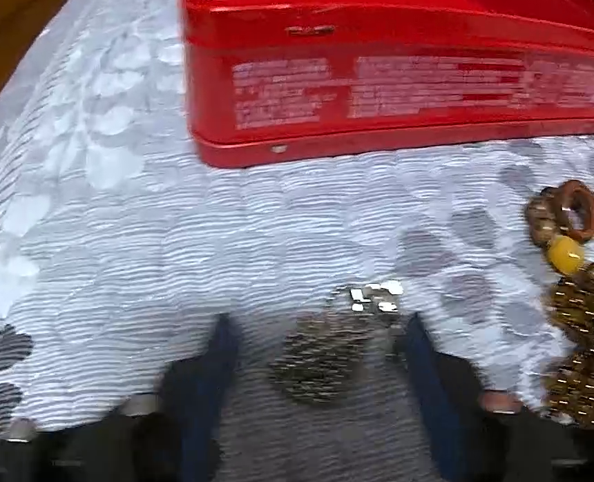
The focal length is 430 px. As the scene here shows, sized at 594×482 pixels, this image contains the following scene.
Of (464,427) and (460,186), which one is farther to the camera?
(460,186)

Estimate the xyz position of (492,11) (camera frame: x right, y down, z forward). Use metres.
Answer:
(0.163, -0.192, 0.292)

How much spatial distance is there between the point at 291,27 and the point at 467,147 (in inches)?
4.24

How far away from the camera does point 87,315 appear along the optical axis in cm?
12.6

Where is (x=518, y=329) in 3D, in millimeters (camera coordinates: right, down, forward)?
(76, 32, 131)

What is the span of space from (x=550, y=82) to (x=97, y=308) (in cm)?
21.2

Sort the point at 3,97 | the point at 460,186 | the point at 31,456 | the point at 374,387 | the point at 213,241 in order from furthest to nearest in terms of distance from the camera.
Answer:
1. the point at 3,97
2. the point at 460,186
3. the point at 213,241
4. the point at 374,387
5. the point at 31,456

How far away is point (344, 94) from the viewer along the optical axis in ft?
0.492

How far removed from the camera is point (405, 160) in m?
0.177

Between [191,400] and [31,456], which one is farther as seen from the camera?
[191,400]

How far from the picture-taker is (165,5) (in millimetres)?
262

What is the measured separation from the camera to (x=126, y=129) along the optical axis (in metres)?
0.179

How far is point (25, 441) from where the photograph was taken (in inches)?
2.58

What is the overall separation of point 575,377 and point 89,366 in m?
0.156

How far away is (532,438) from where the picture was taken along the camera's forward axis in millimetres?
65

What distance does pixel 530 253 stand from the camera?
0.152 meters

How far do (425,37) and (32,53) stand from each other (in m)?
0.248

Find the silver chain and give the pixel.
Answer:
(327,358)
